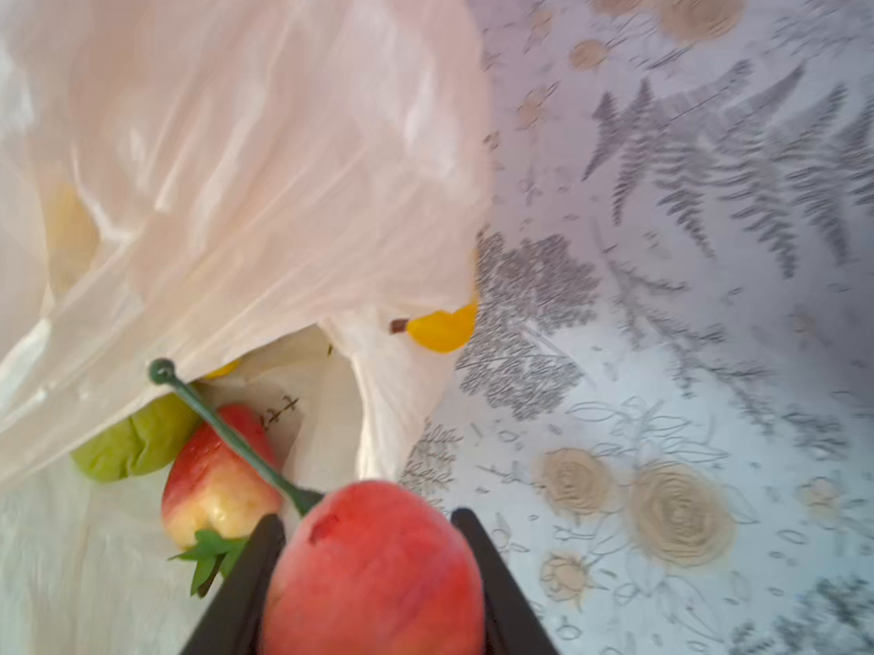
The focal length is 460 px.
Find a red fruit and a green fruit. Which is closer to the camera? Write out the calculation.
Red fruit: pixel (373, 623), depth ≈ 6.4 cm
Green fruit: pixel (135, 446), depth ≈ 24.9 cm
Compare the depths: 6.4 < 24.9
Closer to the camera: red fruit
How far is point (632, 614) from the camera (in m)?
0.20
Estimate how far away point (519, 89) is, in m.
0.28
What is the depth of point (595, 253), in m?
0.24
